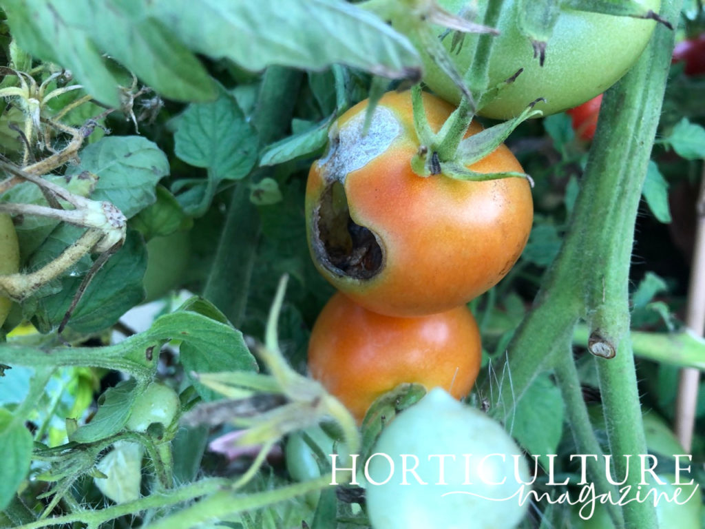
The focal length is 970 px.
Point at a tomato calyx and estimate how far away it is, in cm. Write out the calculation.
Location: (459, 147)
Edge pixels: (418, 149), (540, 113)
Size in pixels = sqrt((540 - 418)^2 + (149 - 113)^2) = 127 px
Actual size ≈ 3.2 cm
Depth = focal length * actual size / size in pixels = 970 * 3.2 / 127 = 24.4 cm
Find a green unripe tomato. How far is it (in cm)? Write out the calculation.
Location: (306, 458)
Edge pixels: (306, 501), (308, 428)
Size in pixels = sqrt((308 - 306)^2 + (501 - 428)^2) = 73 px
Actual size ≈ 2.3 cm
Depth = focal length * actual size / size in pixels = 970 * 2.3 / 73 = 30.6 cm
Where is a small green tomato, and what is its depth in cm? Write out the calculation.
Location: (153, 408)
Edge pixels: (127, 428), (174, 391)
Size in pixels = sqrt((174 - 127)^2 + (428 - 391)^2) = 60 px
Actual size ≈ 1.6 cm
Depth = focal length * actual size / size in pixels = 970 * 1.6 / 60 = 25.9 cm
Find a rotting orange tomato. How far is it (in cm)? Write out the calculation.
Location: (409, 215)
Edge pixels: (312, 167), (511, 266)
Size in pixels = sqrt((511 - 312)^2 + (266 - 167)^2) = 222 px
Actual size ≈ 5.8 cm
Depth = focal length * actual size / size in pixels = 970 * 5.8 / 222 = 25.3 cm
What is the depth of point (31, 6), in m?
0.207
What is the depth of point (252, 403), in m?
0.192
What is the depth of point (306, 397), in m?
0.191
